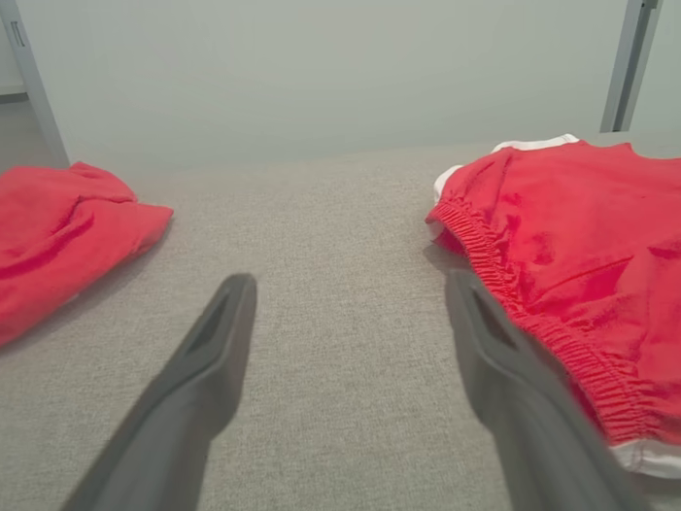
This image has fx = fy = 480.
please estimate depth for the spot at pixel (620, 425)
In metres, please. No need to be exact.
0.18 metres

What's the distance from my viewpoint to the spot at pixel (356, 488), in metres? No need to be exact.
0.20 metres

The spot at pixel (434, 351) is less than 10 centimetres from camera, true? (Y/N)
N

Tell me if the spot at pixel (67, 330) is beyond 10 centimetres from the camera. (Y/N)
Y

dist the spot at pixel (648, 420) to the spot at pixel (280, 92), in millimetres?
708 millimetres

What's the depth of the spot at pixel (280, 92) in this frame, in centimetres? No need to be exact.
77 centimetres

